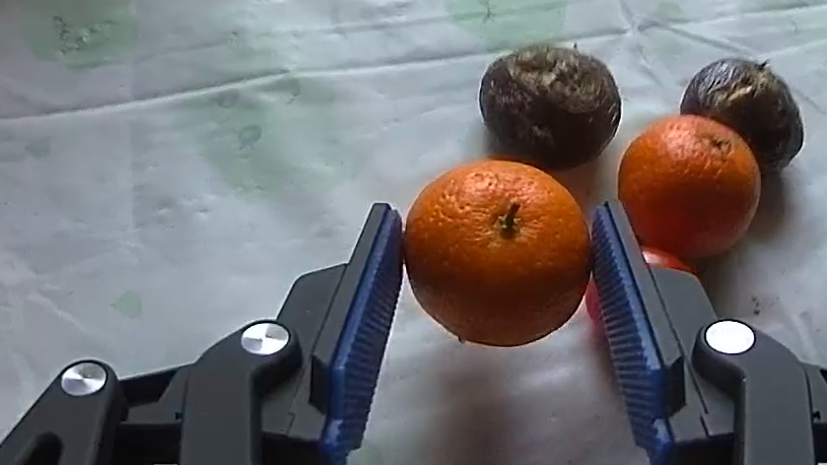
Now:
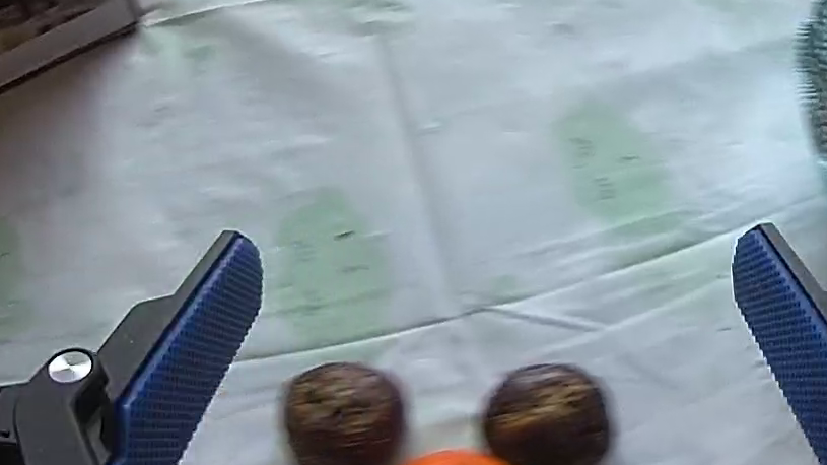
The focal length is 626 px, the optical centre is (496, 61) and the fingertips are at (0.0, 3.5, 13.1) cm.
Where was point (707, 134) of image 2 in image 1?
out of view
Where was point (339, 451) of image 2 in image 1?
[564, 122]
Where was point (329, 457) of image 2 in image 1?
[558, 127]
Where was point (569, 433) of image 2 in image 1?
[778, 111]
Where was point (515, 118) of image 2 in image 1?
out of view
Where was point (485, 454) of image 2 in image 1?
[711, 125]
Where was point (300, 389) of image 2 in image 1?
[514, 60]
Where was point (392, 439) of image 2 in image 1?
[615, 115]
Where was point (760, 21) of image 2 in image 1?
out of view
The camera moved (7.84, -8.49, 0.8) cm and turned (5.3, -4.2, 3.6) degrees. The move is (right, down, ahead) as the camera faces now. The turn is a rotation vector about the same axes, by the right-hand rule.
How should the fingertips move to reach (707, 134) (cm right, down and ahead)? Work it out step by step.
Match in image 1: out of view, so can't triangulate
Depth ≈ 27.6 cm
Right of the camera ≈ 9.8 cm
Down from the camera ≈ 3.4 cm
From the fingertips = (right, down, depth) − fingertips = (9.8, 3.4, 27.6) − (0.0, 3.5, 13.1) = (9.8, -0.1, 14.5) cm
Would closing now pinch that exact spot? no
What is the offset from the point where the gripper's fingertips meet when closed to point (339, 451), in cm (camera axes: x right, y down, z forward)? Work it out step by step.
Match in image 1: (564, 122)
Lens distortion: too large to triangulate
Depth ≈ 15.2 cm
Right of the camera ≈ -4.6 cm
Down from the camera ≈ 11.3 cm
From the fingertips = (right, down, depth) − fingertips = (-4.6, 11.3, 15.2) − (0.0, 3.5, 13.1) = (-4.6, 7.8, 2.1) cm
Would closing now pinch that exact spot? no
